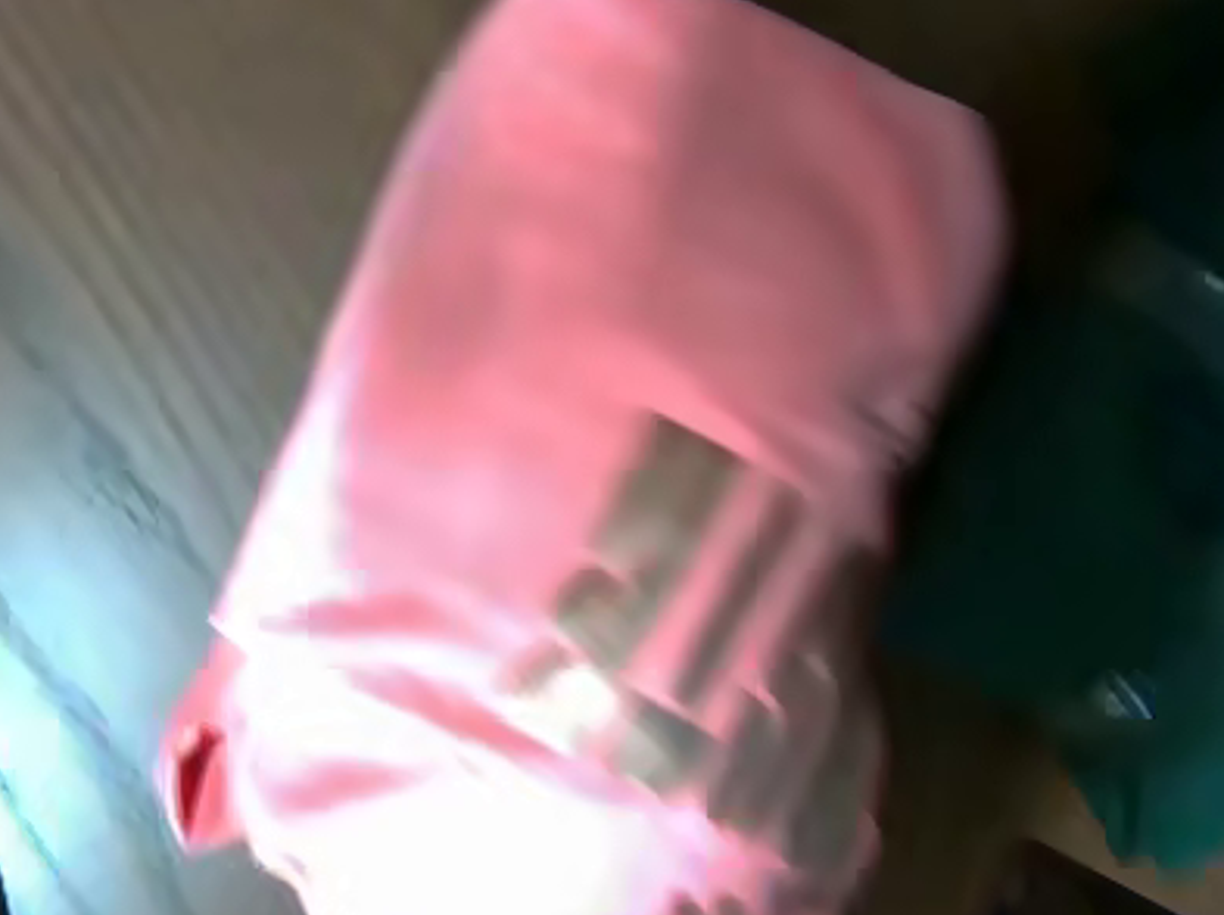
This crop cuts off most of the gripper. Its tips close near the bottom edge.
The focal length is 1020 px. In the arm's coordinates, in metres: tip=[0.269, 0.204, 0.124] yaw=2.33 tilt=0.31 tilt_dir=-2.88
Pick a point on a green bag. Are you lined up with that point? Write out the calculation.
Green bag: pixel (1181, 521)
Where the gripper would land: (381, 613)
Error right in the image ~ 0.159 m
Error up in the image ~ 0.018 m
Image right, in the arm's axes = (cos(yaw), sin(yaw)) = (cos(2.33), sin(2.33)) = (-0.688, 0.725)
Image up, in the arm's axes = (-sin(yaw), cos(yaw)) = (-0.725, -0.688)
Move = error right * image right + error up * image up = 0.159 * (-0.688, 0.725) + 0.018 * (-0.725, -0.688) = (-0.122, 0.103) m
New position = tip + move = (0.269, 0.204) + (-0.122, 0.103) = (0.147, 0.307) m
Length of the move = sqrt((-0.122)**2 + 0.103**2) = 0.160 m
Lined up (within 0.02 m)? 0.160 >= 0.02, so no
